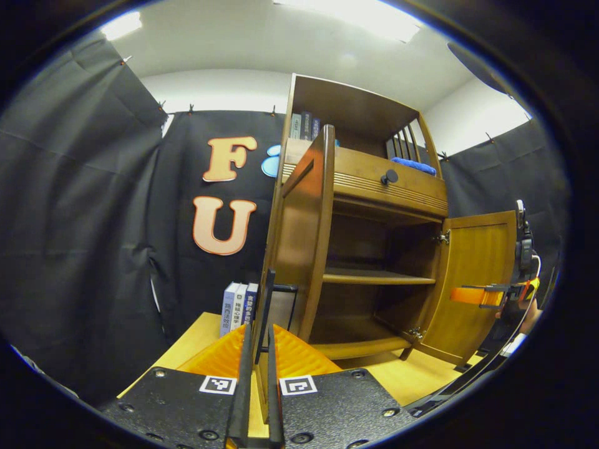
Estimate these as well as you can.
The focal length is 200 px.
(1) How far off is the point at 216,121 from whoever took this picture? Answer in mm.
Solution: 919
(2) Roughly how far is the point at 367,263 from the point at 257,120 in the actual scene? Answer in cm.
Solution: 96.6
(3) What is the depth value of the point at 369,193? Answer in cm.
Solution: 42.3
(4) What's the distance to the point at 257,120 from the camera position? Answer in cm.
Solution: 92.9
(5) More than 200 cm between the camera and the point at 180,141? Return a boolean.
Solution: false
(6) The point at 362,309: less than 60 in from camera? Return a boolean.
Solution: true
